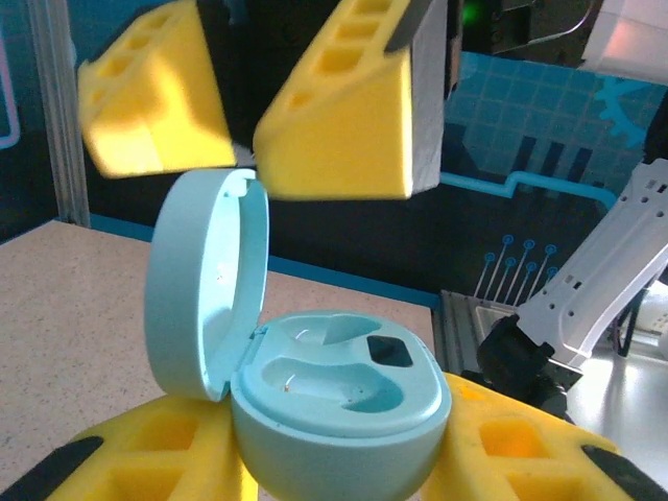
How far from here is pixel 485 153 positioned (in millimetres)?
640

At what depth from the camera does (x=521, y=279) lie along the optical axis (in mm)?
711

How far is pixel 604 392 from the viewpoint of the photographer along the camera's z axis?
22.58 inches

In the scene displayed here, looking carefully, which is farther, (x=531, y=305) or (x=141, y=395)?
(x=141, y=395)

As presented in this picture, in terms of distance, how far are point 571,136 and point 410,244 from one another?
29.8cm

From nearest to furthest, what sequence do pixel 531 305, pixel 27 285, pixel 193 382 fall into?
pixel 193 382
pixel 531 305
pixel 27 285

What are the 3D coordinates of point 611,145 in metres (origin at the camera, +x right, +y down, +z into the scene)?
(0.417, -0.157, 0.605)

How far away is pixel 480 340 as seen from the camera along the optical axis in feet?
2.055

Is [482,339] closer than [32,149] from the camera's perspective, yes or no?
Yes

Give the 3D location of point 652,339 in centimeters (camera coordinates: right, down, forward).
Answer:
(56.0, 15.8, 70.5)

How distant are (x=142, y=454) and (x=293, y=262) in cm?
71.5

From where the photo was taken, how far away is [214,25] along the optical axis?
0.139 metres

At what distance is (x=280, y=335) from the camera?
8.5cm

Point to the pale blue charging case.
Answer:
(344, 401)

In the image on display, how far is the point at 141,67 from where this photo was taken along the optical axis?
0.112m

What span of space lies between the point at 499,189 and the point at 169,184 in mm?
583

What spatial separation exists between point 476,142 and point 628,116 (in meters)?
0.214

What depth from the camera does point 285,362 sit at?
74 mm
